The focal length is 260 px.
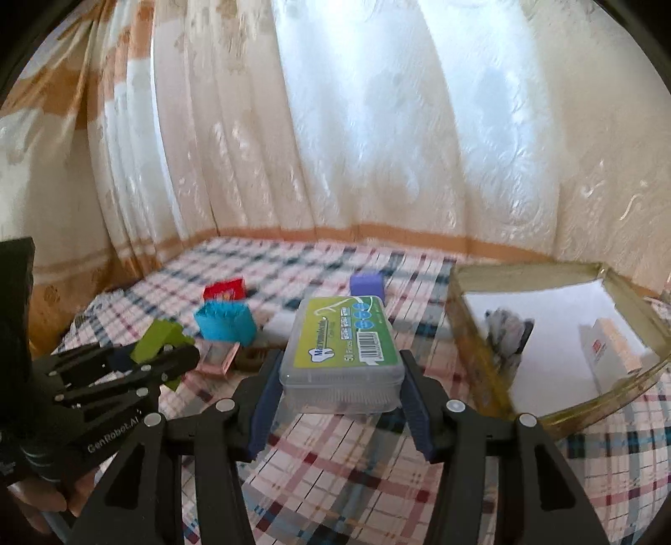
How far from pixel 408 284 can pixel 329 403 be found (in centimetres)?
26.5

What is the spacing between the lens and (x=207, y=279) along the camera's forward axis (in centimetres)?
43.0

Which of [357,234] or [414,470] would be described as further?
[357,234]

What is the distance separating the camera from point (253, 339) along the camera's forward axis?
277 millimetres

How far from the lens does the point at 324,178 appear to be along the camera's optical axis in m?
0.413

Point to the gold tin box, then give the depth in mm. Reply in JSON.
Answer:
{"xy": [474, 336], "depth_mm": 183}

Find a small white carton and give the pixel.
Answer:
[608,348]

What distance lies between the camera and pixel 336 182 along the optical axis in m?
0.416

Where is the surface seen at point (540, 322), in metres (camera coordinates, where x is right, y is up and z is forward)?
(0.232, -0.039, 0.227)

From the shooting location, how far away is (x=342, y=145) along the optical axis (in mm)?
388

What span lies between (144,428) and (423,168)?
1.319ft

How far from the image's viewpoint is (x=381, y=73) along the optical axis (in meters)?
0.284

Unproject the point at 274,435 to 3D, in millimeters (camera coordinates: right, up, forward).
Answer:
(-51, -116, 176)

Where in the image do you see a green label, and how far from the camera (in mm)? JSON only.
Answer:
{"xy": [342, 356], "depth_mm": 104}

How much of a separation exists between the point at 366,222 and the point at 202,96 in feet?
1.586

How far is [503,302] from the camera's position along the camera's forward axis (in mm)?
264

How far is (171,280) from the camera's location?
0.450 metres

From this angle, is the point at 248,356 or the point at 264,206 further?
the point at 264,206

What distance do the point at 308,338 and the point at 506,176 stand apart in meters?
0.352

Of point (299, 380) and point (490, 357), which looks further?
point (490, 357)
